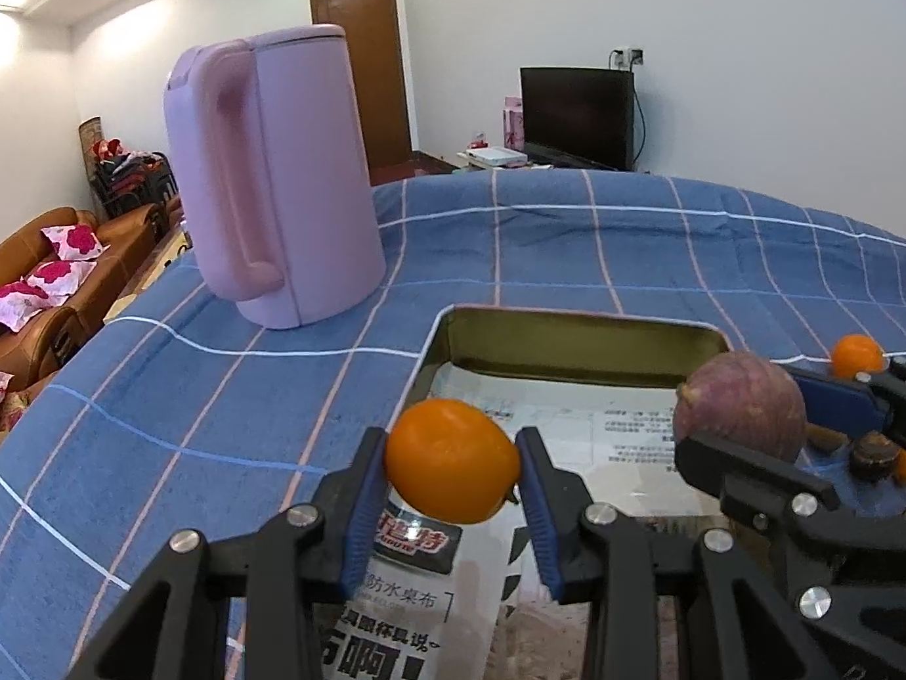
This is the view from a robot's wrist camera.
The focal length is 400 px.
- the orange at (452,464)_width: 3.6 centimeters.
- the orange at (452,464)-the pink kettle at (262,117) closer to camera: The orange.
